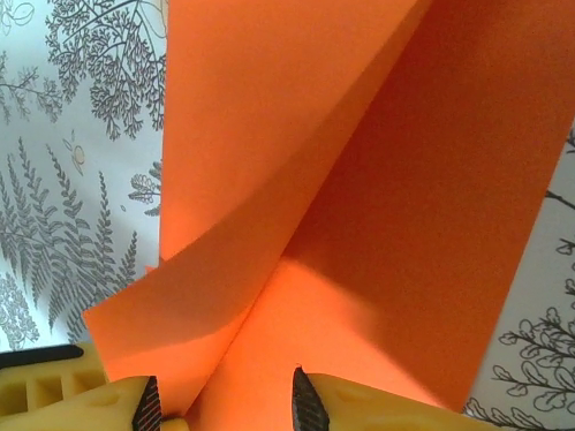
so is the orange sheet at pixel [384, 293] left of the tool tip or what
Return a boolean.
False
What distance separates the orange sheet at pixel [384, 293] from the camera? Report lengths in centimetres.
Approximately 10.0 cm.
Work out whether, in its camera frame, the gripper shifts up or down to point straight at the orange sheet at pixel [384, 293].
Up.
